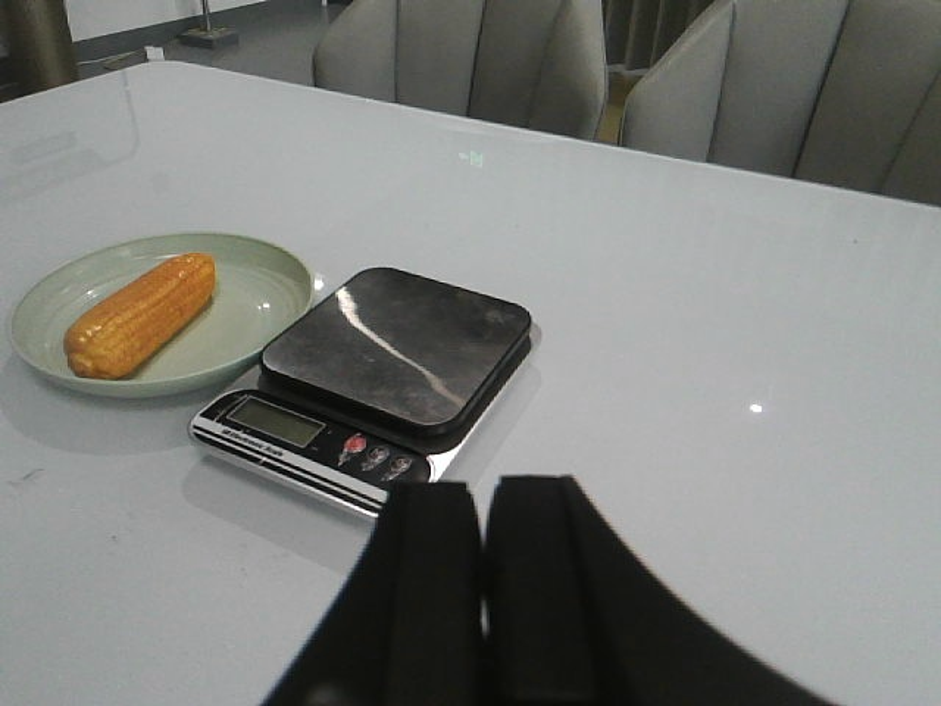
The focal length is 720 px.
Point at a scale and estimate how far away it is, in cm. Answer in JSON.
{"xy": [363, 400], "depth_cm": 41.2}
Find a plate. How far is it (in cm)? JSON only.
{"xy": [262, 293], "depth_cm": 56.0}
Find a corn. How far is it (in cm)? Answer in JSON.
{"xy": [125, 327], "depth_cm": 45.8}
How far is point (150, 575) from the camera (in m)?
0.358
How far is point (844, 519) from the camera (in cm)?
40.9
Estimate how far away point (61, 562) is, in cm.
36.2
